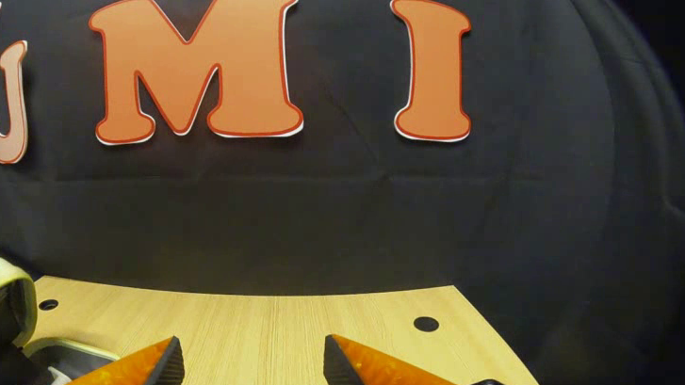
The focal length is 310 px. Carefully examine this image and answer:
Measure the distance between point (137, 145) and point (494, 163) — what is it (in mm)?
726

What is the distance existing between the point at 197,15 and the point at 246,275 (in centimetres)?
60.9

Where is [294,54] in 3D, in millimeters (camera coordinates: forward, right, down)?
(466, -64, -270)

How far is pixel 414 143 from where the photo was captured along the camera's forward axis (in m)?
0.55

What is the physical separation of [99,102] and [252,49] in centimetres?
32.2

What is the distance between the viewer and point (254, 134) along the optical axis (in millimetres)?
497

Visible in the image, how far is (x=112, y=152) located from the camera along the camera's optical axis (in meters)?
0.46

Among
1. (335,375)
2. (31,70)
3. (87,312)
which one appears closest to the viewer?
(335,375)

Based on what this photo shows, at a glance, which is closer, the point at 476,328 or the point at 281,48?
the point at 281,48

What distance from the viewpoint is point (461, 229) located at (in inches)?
25.09

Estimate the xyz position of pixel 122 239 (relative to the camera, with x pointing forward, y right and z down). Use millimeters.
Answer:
(529, -478, 117)

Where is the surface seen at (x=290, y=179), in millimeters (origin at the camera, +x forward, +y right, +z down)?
(541, -93, -27)

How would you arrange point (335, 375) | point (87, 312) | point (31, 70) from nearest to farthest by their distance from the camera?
point (335, 375)
point (31, 70)
point (87, 312)

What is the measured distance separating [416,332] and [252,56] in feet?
2.31

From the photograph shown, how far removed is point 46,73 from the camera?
36.1cm

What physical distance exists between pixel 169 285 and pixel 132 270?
10.2 cm

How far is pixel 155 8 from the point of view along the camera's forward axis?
376 millimetres

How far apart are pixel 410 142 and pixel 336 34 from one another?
0.834 feet

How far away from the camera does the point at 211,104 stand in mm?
464

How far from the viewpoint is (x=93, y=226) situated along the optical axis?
503 mm

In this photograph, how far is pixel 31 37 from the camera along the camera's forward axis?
314 millimetres

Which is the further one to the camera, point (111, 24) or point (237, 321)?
point (237, 321)
